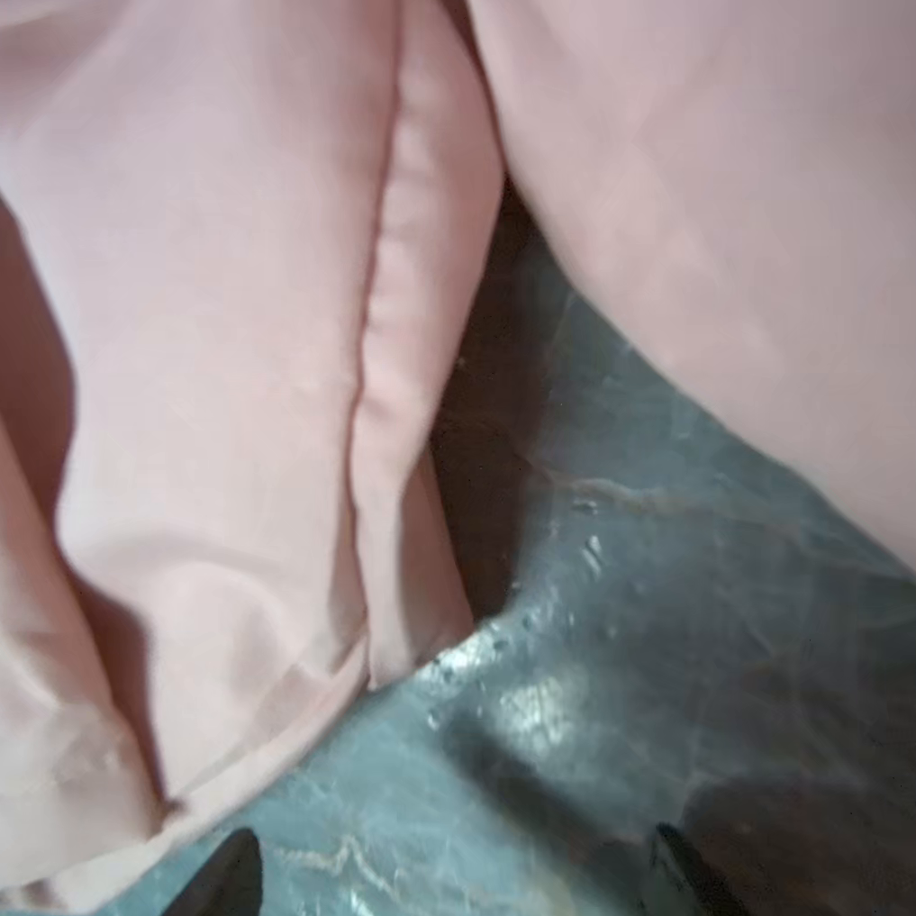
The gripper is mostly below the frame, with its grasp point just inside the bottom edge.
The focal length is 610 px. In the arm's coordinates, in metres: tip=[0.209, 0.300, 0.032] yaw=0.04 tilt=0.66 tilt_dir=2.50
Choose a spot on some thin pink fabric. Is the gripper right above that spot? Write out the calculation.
Thin pink fabric: pixel (114, 236)
Spot straight below the gripper: (499, 803)
Error right in the image ≈ -0.041 m
Error up in the image ≈ 0.090 m
Image right, in the arm's axes = (cos(yaw), sin(yaw)) = (cos(0.04), sin(0.04)) = (0.999, 0.040)
Image up, in the arm's axes = (-sin(yaw), cos(yaw)) = (-0.040, 0.999)
Move = error right × image right + error up × image up = -0.041 × (0.999, 0.040) + 0.090 × (-0.040, 0.999) = (-0.045, 0.088) m
Goal = tip + move = (0.209, 0.300) + (-0.045, 0.088) = (0.164, 0.388) m
Distance to move = √((-0.045)² + 0.088²) = 0.099 m
Lined up (within 0.02 m)? 0.099 ≥ 0.02, so no
